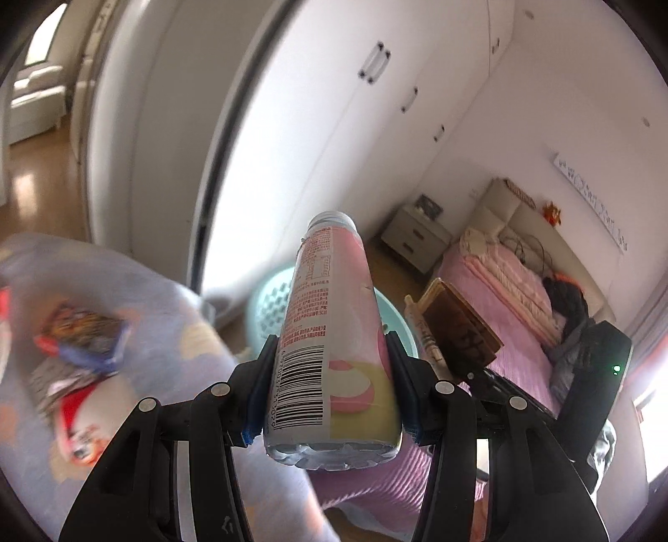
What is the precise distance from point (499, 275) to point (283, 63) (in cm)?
151.2

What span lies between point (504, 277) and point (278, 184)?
1382mm

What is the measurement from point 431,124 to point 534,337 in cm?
142.9

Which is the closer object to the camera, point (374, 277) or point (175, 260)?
point (175, 260)

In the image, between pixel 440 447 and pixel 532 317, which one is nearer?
pixel 440 447

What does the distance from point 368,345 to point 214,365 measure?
0.178 m

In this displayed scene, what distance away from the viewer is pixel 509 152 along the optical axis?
1557 mm

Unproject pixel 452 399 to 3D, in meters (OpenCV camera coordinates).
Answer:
(0.037, 0.039, 0.068)

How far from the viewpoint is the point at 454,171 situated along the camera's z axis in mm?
1907

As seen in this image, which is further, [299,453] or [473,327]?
[473,327]

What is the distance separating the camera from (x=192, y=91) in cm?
41.6

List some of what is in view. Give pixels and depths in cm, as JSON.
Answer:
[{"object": "pink drink bottle", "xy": [330, 324], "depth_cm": 9.5}]

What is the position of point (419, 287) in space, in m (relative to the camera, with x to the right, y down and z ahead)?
(0.681, 0.097, 1.993)

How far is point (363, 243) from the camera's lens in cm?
205.8

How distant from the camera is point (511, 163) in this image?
1585 mm

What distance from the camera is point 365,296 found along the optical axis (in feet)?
0.375

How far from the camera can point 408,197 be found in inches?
86.26

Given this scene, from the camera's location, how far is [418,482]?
1.197 feet
